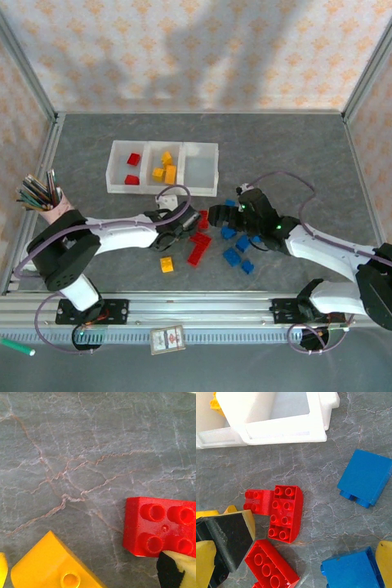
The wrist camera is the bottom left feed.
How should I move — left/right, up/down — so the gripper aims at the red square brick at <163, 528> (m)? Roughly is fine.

Right: 0.05 m, then up: 0.02 m

